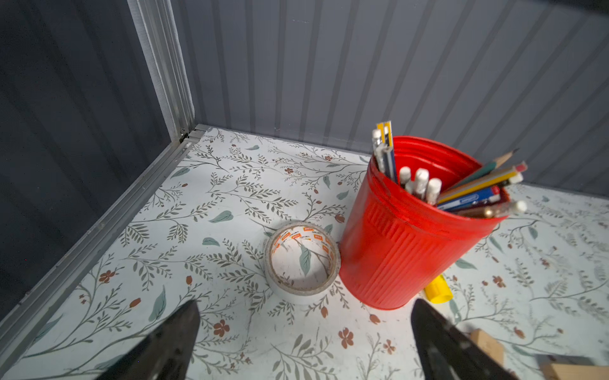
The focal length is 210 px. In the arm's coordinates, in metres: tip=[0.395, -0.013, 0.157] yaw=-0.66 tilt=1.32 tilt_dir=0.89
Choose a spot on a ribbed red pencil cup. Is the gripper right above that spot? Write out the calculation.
Ribbed red pencil cup: pixel (405, 243)
Where the gripper would land: below the image
Gap right in the image ≈ 0.088 m
Gap up in the image ≈ 0.067 m
Image right, in the arm's axes = (cos(yaw), sin(yaw)) = (cos(-0.66), sin(-0.66)) = (0.790, -0.613)
Image up, in the arm's axes = (-sin(yaw), cos(yaw)) = (0.613, 0.790)
Move = gap right × image right + gap up × image up = 0.088 × (0.790, -0.613) + 0.067 × (0.613, 0.790) = (0.111, -0.001) m
Target = tip + move = (0.395, -0.013) + (0.111, -0.001) = (0.506, -0.014) m
Length of the move = √(0.111² + (-0.001)²) = 0.111 m
Lined up (within 0.02 m)? 0.111 ≥ 0.02, so no
